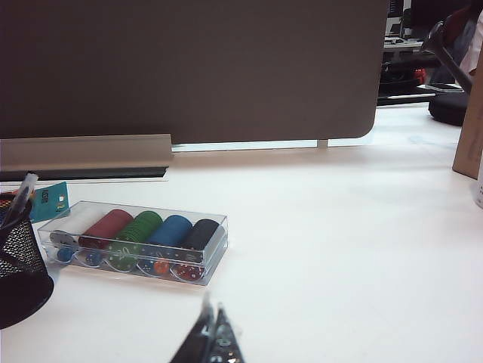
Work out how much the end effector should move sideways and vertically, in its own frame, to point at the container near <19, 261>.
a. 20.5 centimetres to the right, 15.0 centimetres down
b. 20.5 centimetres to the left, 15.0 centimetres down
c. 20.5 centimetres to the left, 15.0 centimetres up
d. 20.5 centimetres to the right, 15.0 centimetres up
b.
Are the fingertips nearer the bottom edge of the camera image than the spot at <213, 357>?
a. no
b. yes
a.
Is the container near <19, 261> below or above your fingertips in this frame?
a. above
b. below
a.
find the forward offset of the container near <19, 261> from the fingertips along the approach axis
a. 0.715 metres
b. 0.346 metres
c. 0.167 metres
c.
